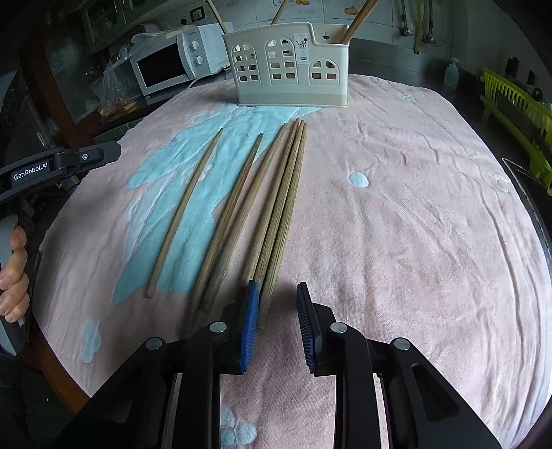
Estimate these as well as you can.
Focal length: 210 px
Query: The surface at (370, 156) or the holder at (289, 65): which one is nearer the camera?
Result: surface at (370, 156)
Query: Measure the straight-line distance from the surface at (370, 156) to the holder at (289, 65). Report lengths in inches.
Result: 7.5
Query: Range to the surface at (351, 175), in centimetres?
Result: 18.6
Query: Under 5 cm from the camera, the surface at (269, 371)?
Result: no
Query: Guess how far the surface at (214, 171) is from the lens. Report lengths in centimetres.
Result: 21.7
